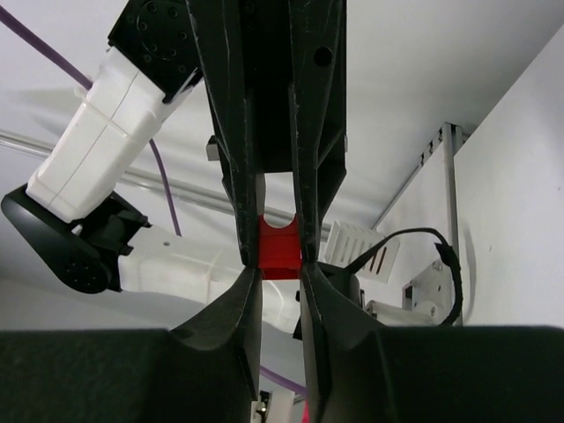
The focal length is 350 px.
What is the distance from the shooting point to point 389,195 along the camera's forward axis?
737 millimetres

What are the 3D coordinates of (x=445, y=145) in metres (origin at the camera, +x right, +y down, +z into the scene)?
(0.237, -0.106, 0.521)

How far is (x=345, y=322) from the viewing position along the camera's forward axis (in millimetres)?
80

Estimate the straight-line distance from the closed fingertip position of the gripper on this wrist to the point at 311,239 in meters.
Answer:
0.024

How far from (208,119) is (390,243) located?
16.17 inches

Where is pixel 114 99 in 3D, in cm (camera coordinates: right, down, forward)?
(-13.3, -8.9, 26.3)

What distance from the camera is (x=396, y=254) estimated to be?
0.590 meters

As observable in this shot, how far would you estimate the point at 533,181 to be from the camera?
31.2 centimetres

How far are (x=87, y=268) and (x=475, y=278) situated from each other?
15.60 inches

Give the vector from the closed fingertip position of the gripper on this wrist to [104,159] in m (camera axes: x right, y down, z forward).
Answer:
(-0.156, -0.071, 0.148)

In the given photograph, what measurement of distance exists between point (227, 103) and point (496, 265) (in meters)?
0.312

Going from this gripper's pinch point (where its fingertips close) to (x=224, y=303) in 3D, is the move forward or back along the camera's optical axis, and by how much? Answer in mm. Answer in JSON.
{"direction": "back", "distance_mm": 54}

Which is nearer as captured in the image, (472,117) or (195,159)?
(472,117)

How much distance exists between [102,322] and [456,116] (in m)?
2.376

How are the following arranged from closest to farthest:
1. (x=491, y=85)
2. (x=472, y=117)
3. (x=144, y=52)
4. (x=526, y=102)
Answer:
(x=144, y=52) → (x=526, y=102) → (x=491, y=85) → (x=472, y=117)

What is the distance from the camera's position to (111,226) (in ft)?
1.196

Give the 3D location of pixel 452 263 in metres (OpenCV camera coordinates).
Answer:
(0.171, 0.049, 0.360)

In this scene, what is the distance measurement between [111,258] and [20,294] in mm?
2476

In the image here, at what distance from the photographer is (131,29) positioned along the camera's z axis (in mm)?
229

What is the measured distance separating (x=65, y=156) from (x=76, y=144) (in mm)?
18

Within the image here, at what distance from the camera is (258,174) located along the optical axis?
0.158m

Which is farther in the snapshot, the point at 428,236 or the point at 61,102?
the point at 61,102

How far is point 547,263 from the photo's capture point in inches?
10.61

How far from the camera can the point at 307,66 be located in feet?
0.431

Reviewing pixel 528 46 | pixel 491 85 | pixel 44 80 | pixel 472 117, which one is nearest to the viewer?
pixel 528 46

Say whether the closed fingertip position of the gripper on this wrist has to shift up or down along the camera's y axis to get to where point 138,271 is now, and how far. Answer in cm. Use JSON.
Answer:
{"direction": "down", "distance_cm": 3.6}

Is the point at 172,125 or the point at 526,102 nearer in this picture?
the point at 526,102
